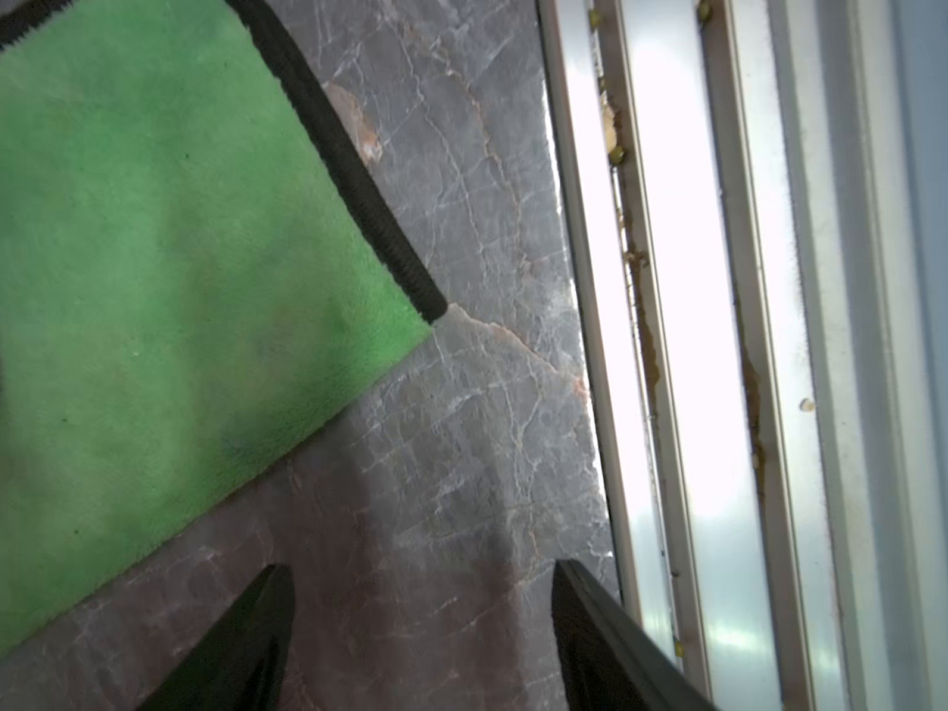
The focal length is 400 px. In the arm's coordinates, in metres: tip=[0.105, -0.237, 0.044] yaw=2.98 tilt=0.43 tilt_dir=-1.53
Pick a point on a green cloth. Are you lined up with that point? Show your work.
Green cloth: pixel (198, 308)
Going straight down, the gripper lands at: (434, 513)
Error right in the picture ≈ -0.078 m
Error up in the picture ≈ 0.062 m
Picture right, in the arm's axes = (cos(yaw), sin(yaw)) = (cos(2.98), sin(2.98)) = (-0.987, 0.161)
Picture up, in the arm's axes = (-sin(yaw), cos(yaw)) = (-0.161, -0.987)
Move = error right · picture right + error up · picture up = -0.078 · (-0.987, 0.161) + 0.062 · (-0.161, -0.987) = (0.067, -0.074) m
New position = tip + move = (0.105, -0.237) + (0.067, -0.074) = (0.172, -0.311) m
Length of the move = √(0.067² + (-0.074)²) = 0.100 m
Lined up (within 0.02 m)? 0.100 ≥ 0.02, so no
